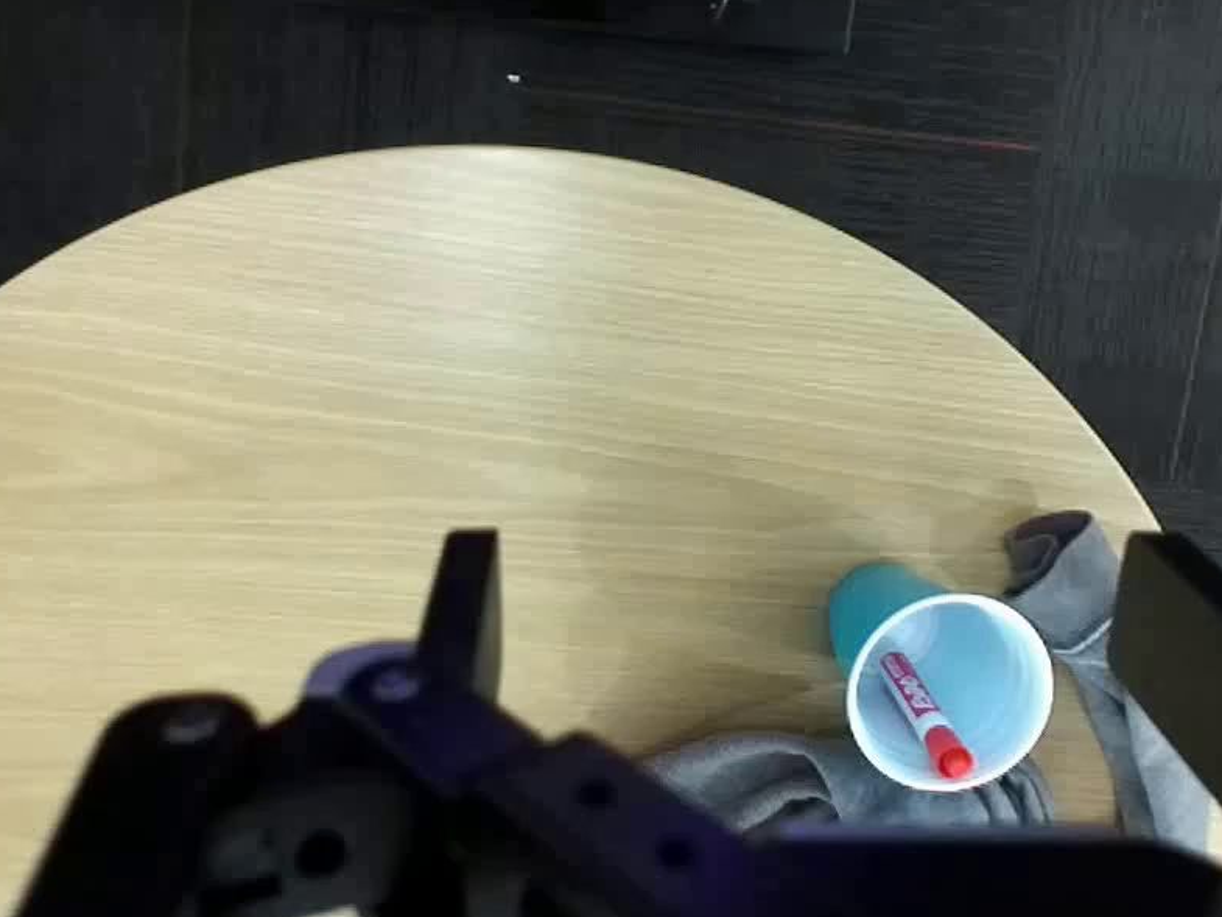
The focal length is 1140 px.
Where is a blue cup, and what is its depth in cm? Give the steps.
Location: (881, 587)
Edge pixels: (829, 641), (909, 571)
Size in pixels = sqrt((909 - 829)^2 + (641 - 571)^2) = 106 px
Actual size ≈ 5.8 cm
Depth = focal length * actual size / size in pixels = 1140 * 5.8 / 106 = 62.4 cm
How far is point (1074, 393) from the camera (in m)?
1.438
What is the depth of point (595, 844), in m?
0.086
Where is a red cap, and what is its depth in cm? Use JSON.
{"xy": [950, 755], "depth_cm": 53.1}
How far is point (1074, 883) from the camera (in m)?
0.091
